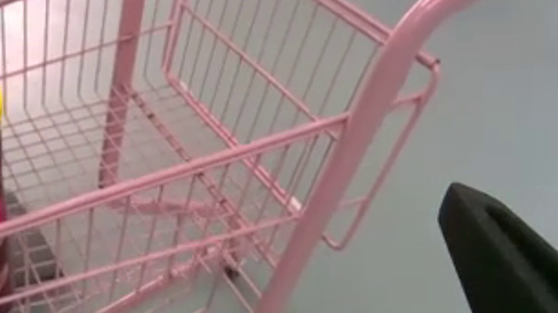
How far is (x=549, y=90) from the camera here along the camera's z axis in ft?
6.726

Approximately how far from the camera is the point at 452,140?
5.908 ft

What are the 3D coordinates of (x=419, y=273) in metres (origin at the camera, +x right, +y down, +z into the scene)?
(0.299, 0.260, 1.387)

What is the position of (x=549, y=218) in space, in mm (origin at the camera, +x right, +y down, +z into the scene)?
(647, 161, 1633)

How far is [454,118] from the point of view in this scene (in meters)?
1.876

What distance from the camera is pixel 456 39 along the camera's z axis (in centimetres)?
221.3

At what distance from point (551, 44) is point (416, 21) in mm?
1984

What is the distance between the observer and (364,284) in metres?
1.342

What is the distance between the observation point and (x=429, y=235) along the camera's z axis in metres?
1.475

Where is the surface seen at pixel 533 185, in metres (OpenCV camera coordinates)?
(0.638, 0.084, 1.719)

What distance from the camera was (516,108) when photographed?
77.18 inches

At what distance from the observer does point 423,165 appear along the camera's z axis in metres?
1.692

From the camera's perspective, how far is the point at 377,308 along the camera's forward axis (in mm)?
1303
